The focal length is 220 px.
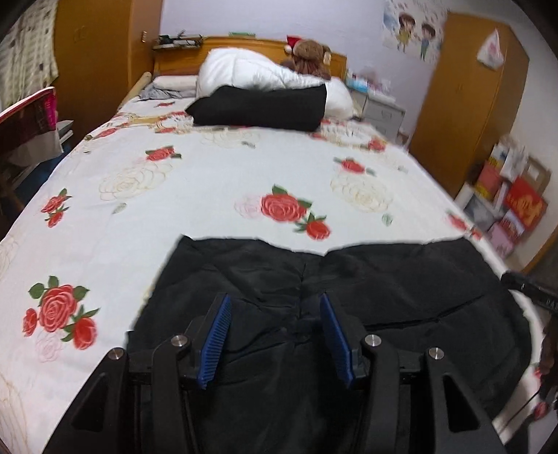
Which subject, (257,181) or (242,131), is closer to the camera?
(257,181)

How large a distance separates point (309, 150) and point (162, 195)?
1.584ft

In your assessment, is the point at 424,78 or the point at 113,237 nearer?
the point at 113,237

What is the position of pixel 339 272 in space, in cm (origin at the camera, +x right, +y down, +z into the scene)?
(5.5, 4.0, 19.4)

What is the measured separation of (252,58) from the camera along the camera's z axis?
3.243 feet

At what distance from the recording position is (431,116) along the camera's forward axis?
1644mm

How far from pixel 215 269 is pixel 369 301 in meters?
0.129

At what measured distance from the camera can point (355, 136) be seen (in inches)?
37.45

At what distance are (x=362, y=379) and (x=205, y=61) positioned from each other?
1407mm

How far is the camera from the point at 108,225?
1.089 ft

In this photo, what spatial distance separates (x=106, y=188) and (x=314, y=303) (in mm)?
532

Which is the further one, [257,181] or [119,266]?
[257,181]

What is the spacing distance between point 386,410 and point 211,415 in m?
0.092

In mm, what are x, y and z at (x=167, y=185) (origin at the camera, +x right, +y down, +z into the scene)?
(-246, -95, 447)

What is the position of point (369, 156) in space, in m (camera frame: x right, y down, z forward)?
(0.345, -0.271, 0.782)

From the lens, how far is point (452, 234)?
49.9cm

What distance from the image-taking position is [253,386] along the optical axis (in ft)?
0.332

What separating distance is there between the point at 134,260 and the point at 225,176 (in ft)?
0.933

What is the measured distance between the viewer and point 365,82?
135.7 cm

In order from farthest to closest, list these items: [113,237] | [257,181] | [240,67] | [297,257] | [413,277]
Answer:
[240,67] > [257,181] > [113,237] > [297,257] > [413,277]

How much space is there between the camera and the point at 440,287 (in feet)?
0.524

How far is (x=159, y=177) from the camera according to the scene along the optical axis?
1.534 feet

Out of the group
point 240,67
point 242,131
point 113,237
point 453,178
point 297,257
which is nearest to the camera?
point 297,257
